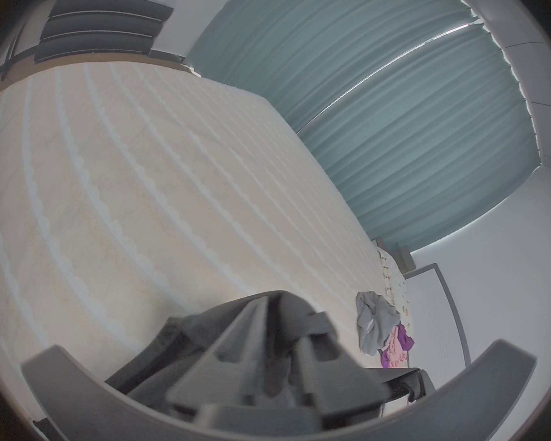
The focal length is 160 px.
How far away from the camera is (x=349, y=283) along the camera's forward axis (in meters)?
0.521

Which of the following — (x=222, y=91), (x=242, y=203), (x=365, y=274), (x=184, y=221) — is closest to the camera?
(x=184, y=221)

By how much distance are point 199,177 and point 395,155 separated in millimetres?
1485

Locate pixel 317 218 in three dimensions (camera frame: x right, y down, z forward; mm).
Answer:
(154, -9, 573)

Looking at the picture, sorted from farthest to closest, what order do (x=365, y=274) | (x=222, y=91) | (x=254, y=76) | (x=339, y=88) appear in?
(x=254, y=76) → (x=339, y=88) → (x=365, y=274) → (x=222, y=91)

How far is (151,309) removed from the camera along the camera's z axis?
0.458 feet

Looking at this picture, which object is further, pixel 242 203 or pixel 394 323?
pixel 394 323

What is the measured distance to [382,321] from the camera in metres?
0.408

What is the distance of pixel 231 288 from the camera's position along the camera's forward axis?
225mm

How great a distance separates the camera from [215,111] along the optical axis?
0.422 metres

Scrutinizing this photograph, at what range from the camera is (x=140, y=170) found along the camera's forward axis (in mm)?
195

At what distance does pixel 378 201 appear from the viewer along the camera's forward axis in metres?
1.337

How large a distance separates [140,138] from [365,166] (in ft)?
4.882

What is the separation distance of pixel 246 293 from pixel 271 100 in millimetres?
1558

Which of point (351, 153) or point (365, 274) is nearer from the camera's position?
point (365, 274)

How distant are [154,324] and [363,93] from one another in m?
1.616

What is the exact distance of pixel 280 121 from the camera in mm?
916

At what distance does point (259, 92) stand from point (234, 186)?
142.5cm

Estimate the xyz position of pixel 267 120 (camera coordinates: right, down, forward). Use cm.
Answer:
(-4.4, -51.0, 73.4)

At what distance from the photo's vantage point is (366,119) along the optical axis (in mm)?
1046

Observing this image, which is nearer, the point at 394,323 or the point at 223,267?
the point at 223,267

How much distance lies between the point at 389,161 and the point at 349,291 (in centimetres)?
121.2

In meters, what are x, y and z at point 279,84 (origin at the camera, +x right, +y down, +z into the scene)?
(0.026, -1.187, 1.143)
